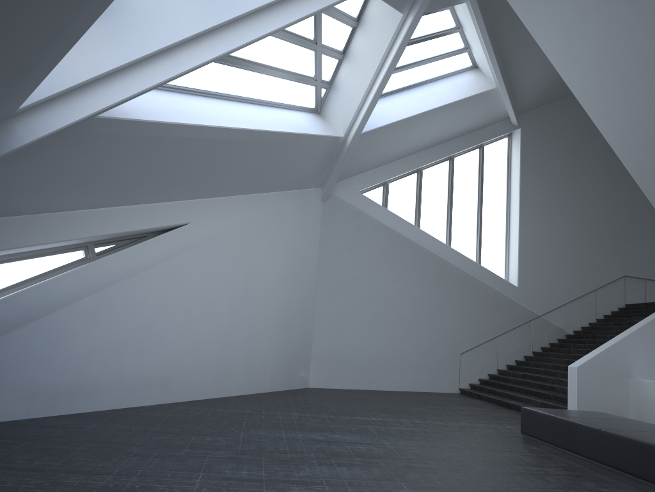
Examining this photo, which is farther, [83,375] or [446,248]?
[446,248]

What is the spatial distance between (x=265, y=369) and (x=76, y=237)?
6.50 meters

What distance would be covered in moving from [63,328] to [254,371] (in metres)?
5.85

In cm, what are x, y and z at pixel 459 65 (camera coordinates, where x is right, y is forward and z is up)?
(422, 1812, 577)

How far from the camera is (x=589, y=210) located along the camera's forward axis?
71.2 ft

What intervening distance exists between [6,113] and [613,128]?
1218 cm

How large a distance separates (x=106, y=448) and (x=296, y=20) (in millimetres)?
7030

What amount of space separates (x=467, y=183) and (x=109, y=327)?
46.9 ft

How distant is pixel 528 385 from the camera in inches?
638

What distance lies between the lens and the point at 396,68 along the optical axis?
53.7ft

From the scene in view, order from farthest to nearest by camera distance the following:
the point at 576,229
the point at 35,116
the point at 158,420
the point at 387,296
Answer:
1. the point at 576,229
2. the point at 387,296
3. the point at 158,420
4. the point at 35,116

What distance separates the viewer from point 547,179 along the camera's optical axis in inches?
830

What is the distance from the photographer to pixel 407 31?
42.8 ft

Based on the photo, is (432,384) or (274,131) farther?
(432,384)

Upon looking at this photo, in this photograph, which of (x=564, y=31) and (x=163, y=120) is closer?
(x=163, y=120)

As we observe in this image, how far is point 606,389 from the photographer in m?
12.4

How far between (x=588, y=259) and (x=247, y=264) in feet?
46.2

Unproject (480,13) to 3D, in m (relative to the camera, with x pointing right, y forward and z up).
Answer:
(3.75, 13.95, 5.70)

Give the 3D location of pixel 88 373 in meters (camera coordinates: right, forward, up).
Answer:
(-3.95, 9.38, -2.11)

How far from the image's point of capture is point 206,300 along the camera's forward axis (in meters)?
12.2

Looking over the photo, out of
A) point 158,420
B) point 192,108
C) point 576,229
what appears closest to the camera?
point 158,420

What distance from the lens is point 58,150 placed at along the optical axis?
824 cm

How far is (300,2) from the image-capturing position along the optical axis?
373 inches
